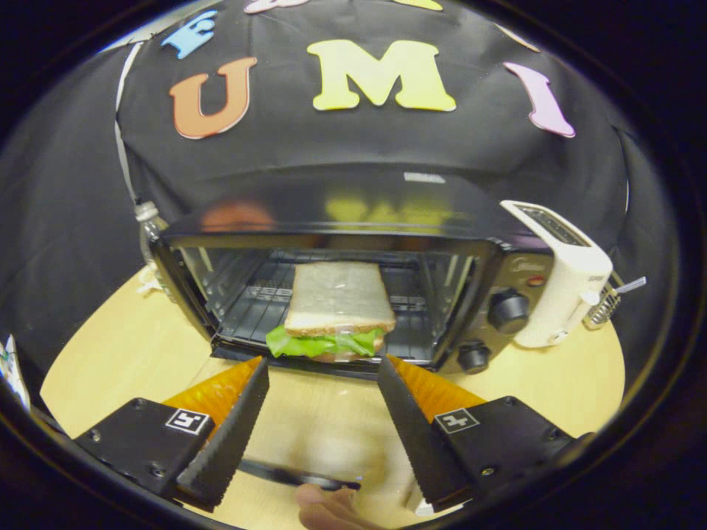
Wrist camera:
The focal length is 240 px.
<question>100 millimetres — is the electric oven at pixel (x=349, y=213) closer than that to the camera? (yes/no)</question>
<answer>no</answer>
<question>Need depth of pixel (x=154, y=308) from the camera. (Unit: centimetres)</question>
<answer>approximately 35.5 centimetres</answer>
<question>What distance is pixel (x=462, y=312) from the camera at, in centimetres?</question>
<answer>approximately 17.3 centimetres</answer>
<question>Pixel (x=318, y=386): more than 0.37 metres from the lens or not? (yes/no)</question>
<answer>no</answer>
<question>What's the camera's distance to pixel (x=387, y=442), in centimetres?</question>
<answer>approximately 16.6 centimetres</answer>
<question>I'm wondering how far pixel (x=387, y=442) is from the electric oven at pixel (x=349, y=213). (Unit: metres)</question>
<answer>approximately 0.240 metres</answer>
